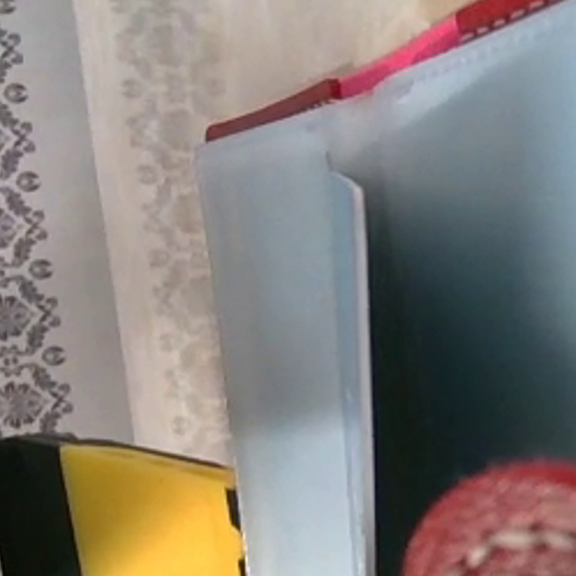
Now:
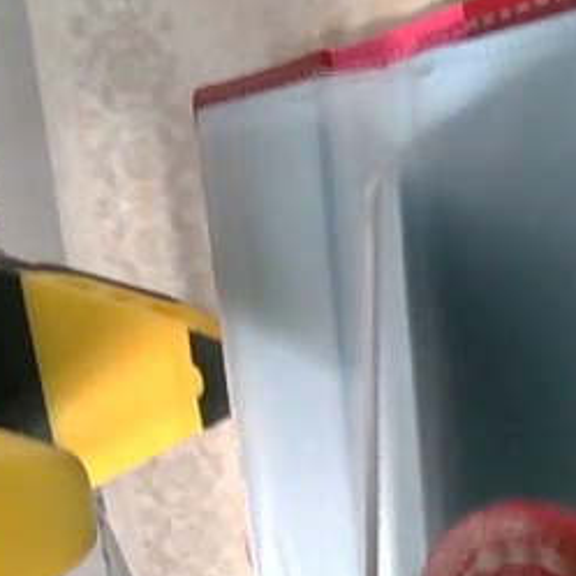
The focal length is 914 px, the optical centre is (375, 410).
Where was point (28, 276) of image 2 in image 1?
[69, 448]
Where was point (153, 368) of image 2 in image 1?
[193, 536]
